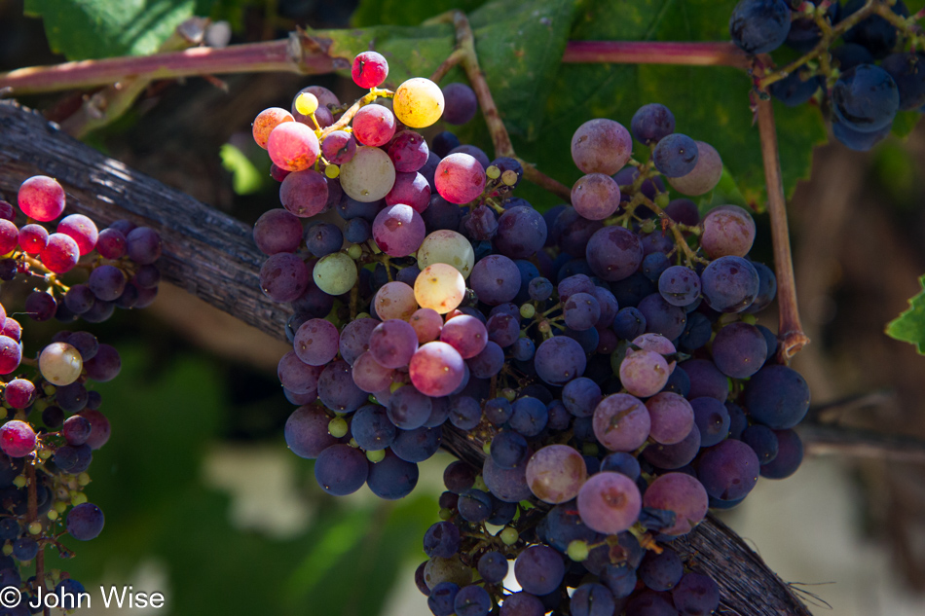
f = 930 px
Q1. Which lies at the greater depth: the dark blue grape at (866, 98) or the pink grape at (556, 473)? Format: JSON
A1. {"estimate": "dark blue grape"}

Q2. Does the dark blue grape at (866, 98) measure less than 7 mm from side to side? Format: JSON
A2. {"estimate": false}

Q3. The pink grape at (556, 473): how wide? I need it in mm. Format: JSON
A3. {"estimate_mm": 13}

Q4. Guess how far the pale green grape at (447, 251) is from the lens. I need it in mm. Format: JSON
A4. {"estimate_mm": 203}

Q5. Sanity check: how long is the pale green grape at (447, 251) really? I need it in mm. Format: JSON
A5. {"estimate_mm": 12}

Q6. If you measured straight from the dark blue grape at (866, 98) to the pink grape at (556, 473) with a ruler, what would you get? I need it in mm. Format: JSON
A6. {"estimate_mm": 128}

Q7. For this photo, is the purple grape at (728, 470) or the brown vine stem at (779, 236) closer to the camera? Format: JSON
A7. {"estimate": "purple grape"}

